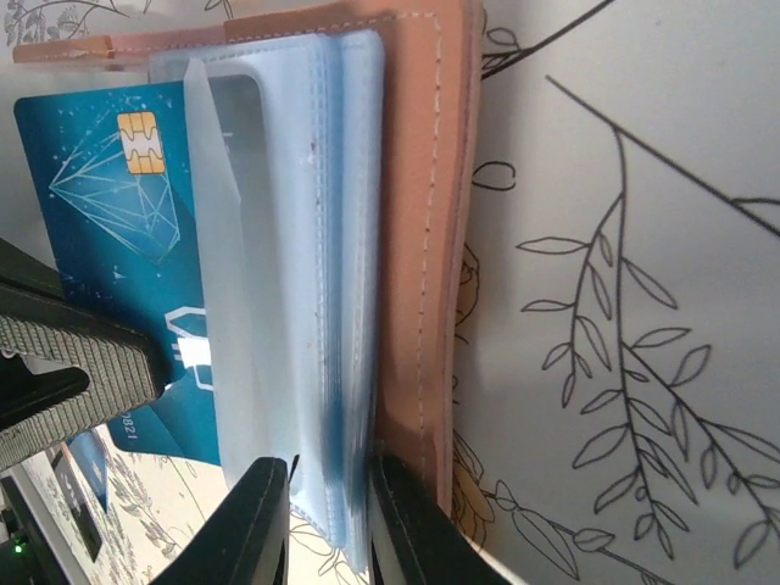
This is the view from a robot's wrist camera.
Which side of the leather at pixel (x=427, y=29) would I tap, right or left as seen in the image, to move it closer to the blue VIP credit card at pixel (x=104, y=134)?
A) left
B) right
B
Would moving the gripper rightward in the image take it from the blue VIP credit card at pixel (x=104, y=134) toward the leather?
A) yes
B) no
A
